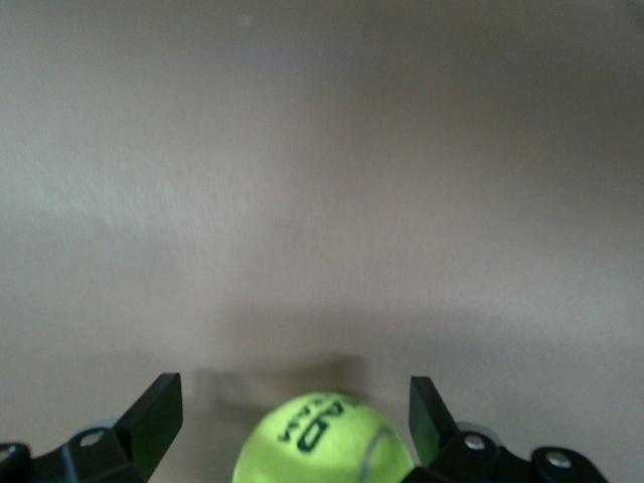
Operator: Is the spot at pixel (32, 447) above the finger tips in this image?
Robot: no
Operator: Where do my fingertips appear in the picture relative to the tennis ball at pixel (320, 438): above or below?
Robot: above
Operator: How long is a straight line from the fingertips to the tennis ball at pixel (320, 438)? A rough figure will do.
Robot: 4 centimeters
